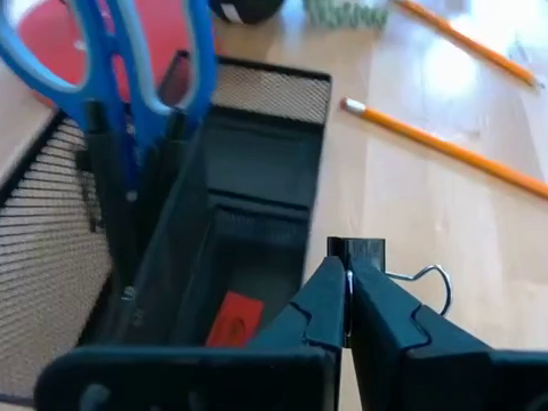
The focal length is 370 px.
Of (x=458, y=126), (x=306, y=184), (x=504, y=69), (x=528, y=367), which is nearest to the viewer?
(x=528, y=367)

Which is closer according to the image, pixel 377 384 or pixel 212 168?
pixel 377 384

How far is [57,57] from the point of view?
27.1 cm

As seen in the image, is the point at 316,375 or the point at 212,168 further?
the point at 212,168

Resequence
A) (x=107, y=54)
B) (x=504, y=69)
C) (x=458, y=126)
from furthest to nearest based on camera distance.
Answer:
(x=504, y=69), (x=458, y=126), (x=107, y=54)

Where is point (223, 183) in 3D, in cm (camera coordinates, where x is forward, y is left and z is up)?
(24.8, 3.3, 1.5)

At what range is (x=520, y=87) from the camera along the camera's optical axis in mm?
322

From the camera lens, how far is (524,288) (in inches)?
8.51

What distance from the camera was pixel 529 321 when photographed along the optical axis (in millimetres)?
205

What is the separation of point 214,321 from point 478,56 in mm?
344

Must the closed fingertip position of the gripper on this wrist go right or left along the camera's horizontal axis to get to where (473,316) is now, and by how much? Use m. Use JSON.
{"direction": "right", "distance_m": 0.096}

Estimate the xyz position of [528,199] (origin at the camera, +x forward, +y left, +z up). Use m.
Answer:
(0.254, -0.187, 0.005)

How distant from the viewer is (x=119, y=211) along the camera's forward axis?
0.125 metres

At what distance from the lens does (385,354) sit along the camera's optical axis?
0.065 metres

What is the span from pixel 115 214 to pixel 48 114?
197 mm

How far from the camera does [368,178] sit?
258 millimetres

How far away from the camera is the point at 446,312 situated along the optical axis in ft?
0.678

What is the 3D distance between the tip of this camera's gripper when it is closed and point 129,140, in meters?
0.083

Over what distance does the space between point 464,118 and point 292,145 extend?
151 mm

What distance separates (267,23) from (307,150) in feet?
0.521

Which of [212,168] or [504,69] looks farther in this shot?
[504,69]

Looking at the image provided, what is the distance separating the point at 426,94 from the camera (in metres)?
0.309

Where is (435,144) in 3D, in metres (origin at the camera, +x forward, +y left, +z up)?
(0.274, -0.125, 0.047)

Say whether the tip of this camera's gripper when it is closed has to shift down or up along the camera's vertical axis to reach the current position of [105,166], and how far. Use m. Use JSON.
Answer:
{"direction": "up", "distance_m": 0.032}

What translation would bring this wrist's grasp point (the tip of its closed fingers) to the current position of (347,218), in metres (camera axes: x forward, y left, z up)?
(0.132, -0.028, 0.012)

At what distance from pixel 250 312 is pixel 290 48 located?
240 mm

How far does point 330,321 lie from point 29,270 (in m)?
0.213
